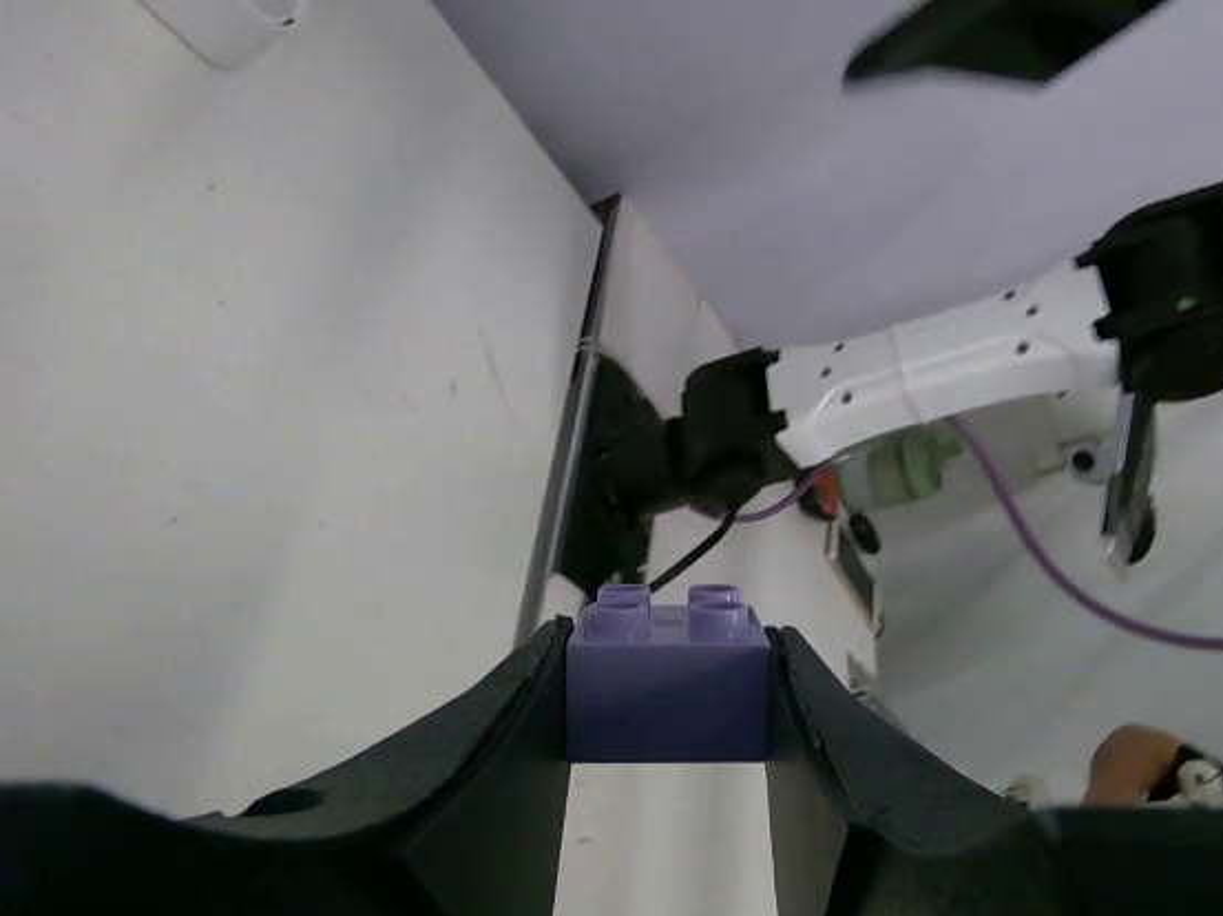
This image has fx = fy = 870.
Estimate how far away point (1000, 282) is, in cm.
82.1
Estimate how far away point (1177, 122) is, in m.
0.682
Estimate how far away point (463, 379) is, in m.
0.515
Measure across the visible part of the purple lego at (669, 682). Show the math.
Physical size ≈ 2.6 cm
Endpoints: (669, 605), (669, 762)
Size in pixels = 762 - 605 = 157 px
